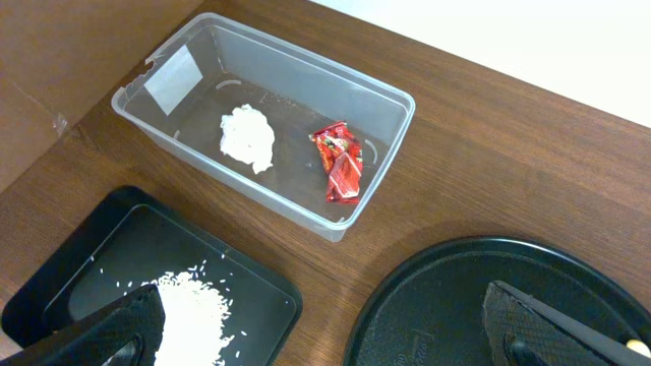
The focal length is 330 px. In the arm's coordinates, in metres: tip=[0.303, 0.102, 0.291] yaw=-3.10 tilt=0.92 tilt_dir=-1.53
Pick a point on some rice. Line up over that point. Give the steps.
Rice: at (188, 311)
Going straight down, the gripper lands at: (326, 334)
Gap right in the image ~ -0.154 m
Gap up in the image ~ 0.022 m
Image right, in the arm's axes = (cos(yaw), sin(yaw)) = (cos(-3.10), sin(-3.10)) = (-0.999, -0.042)
Image up, in the arm's axes = (-sin(yaw), cos(yaw)) = (0.042, -0.999)
Move = gap right * image right + gap up * image up = -0.154 * (-0.999, -0.042) + 0.022 * (0.042, -0.999) = (0.155, -0.016) m
Goal = tip + move = (0.303, 0.102) + (0.155, -0.016) = (0.458, 0.086) m
Distance to move = sqrt(0.155**2 + (-0.016)**2) = 0.156 m
Lined up to begin with (within 0.02 m)? 0.156 >= 0.02, so no
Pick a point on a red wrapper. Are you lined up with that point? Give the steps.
Red wrapper: at (339, 161)
Going straight down, the gripper lands at: (326, 334)
Gap right in the image ~ 0.014 m
Gap up in the image ~ 0.200 m
Image right, in the arm's axes = (cos(yaw), sin(yaw)) = (cos(-3.10), sin(-3.10)) = (-0.999, -0.042)
Image up, in the arm's axes = (-sin(yaw), cos(yaw)) = (0.042, -0.999)
Move = gap right * image right + gap up * image up = 0.014 * (-0.999, -0.042) + 0.200 * (0.042, -0.999) = (-0.006, -0.200) m
Goal = tip + move = (0.303, 0.102) + (-0.006, -0.200) = (0.297, -0.098) m
Distance to move = sqrt((-0.006)**2 + (-0.200)**2) = 0.200 m
Lined up (within 0.02 m)? 0.200 >= 0.02, so no
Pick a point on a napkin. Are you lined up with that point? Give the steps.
Napkin: at (247, 137)
Going straight down, the gripper lands at: (326, 334)
Gap right in the image ~ -0.104 m
Gap up in the image ~ 0.234 m
Image right, in the arm's axes = (cos(yaw), sin(yaw)) = (cos(-3.10), sin(-3.10)) = (-0.999, -0.042)
Image up, in the arm's axes = (-sin(yaw), cos(yaw)) = (0.042, -0.999)
Move = gap right * image right + gap up * image up = -0.104 * (-0.999, -0.042) + 0.234 * (0.042, -0.999) = (0.114, -0.229) m
Goal = tip + move = (0.303, 0.102) + (0.114, -0.229) = (0.417, -0.127) m
Distance to move = sqrt(0.114**2 + (-0.229)**2) = 0.256 m
Lined up (within 0.02 m)? 0.256 >= 0.02, so no
